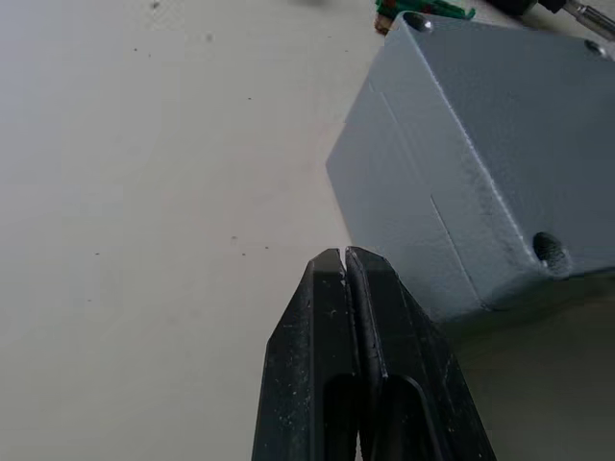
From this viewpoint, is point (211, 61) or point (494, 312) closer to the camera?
point (494, 312)

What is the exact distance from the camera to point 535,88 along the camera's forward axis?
0.297ft

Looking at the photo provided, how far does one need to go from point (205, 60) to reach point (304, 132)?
48 millimetres

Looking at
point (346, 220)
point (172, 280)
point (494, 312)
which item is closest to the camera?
point (494, 312)

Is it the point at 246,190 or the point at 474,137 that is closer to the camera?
the point at 474,137

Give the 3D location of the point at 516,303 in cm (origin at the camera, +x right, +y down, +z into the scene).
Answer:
(3.9, 1.4, 7.1)

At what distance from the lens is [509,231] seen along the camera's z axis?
0.067m

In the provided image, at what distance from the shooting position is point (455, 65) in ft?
0.283

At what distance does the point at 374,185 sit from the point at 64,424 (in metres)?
0.094

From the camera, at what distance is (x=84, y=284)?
9.7 centimetres

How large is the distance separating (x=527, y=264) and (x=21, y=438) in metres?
0.106

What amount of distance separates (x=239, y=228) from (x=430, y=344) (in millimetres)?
67

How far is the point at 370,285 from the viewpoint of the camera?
0.078m

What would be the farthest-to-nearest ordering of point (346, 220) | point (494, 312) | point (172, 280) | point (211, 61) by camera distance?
point (211, 61)
point (346, 220)
point (172, 280)
point (494, 312)

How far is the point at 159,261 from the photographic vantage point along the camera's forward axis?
104 millimetres

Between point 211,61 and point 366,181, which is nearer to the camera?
point 366,181

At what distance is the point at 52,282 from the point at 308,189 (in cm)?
7.9

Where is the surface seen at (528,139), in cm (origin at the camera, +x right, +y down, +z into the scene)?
(4.6, -1.9, 7.9)

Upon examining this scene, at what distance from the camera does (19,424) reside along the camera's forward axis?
8.0cm

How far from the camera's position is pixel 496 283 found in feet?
0.231

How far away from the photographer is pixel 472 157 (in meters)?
0.074

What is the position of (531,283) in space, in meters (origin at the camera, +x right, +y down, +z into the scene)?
(0.039, 0.010, 0.066)

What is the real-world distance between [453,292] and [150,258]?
0.078 metres
